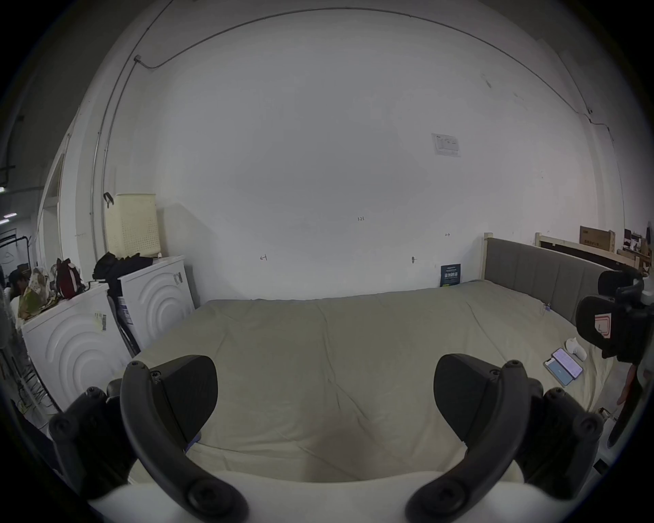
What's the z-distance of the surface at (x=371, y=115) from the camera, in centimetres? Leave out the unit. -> 101.1
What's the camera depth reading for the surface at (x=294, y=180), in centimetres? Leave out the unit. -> 112.1
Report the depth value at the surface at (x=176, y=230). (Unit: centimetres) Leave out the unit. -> 120.4
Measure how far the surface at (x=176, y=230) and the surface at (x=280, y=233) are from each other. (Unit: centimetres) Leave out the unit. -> 88.6
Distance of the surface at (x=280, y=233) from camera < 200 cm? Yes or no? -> yes
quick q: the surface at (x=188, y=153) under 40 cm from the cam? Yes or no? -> no
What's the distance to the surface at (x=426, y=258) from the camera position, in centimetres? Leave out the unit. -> 119.9
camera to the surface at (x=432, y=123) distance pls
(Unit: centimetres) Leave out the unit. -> 99.7
